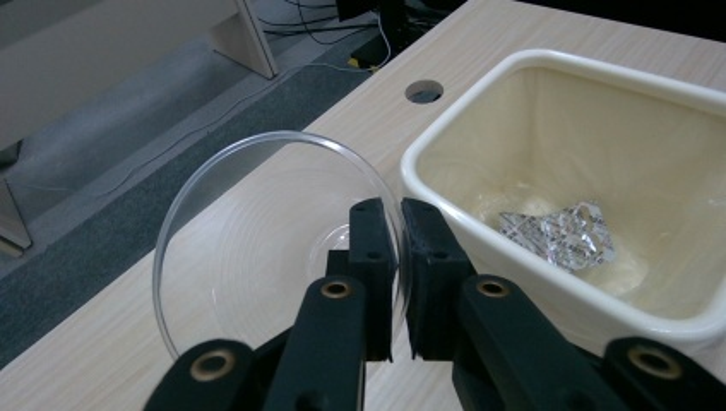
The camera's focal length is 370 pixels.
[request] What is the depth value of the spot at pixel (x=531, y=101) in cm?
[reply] ~27.9 centimetres.
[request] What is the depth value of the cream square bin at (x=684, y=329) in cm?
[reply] ~13.7 centimetres.
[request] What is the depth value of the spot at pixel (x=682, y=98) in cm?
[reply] ~21.2 centimetres.
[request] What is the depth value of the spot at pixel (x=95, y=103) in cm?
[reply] ~187.3 centimetres.
